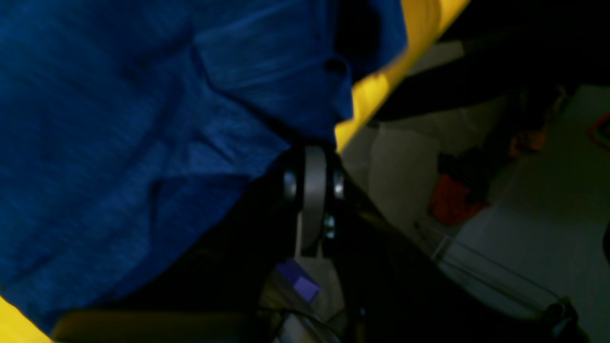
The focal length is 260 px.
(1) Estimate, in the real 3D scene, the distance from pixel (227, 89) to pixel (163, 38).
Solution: They're about 3.5 centimeters apart.
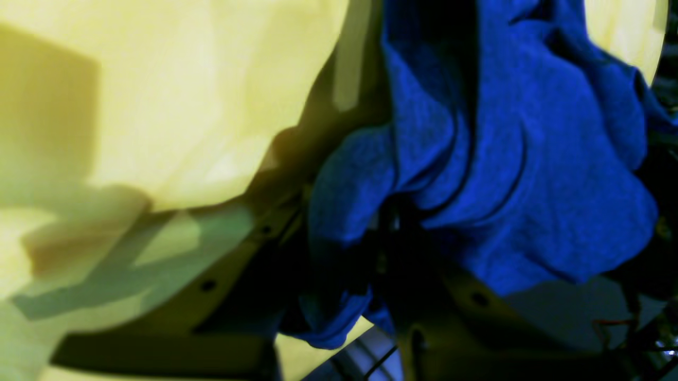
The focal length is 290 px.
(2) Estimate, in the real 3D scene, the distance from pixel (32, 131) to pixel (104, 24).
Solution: They're about 3.0 centimeters apart.
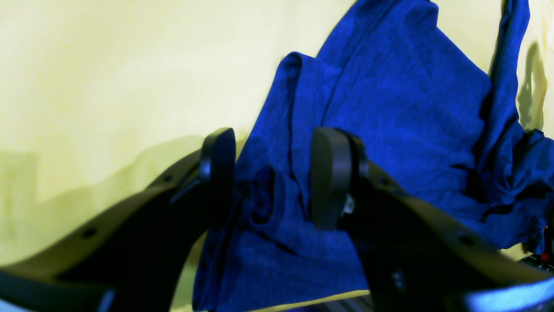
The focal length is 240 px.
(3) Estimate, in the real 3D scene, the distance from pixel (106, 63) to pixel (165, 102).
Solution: They're about 3.1 centimeters apart.
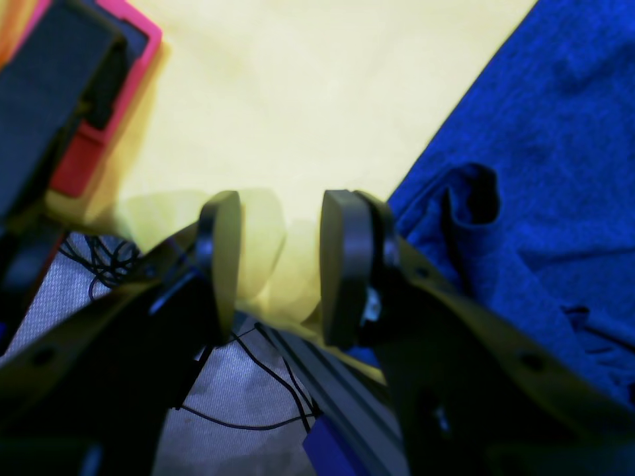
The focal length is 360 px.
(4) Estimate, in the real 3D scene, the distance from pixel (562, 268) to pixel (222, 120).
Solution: They're about 19.8 centimeters apart.
